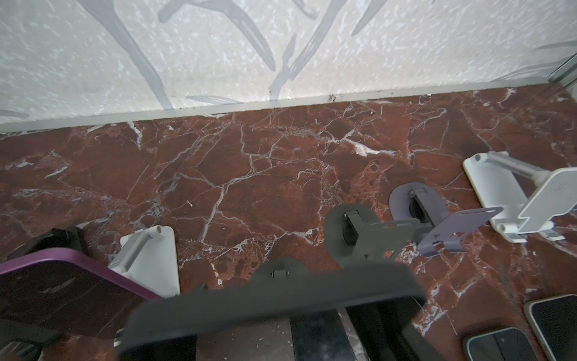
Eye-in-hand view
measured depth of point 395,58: 36.0 centimetres
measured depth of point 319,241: 27.4 centimetres
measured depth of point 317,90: 39.6 centimetres
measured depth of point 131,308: 18.6 centimetres
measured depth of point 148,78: 33.8 centimetres
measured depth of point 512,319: 24.0 centimetres
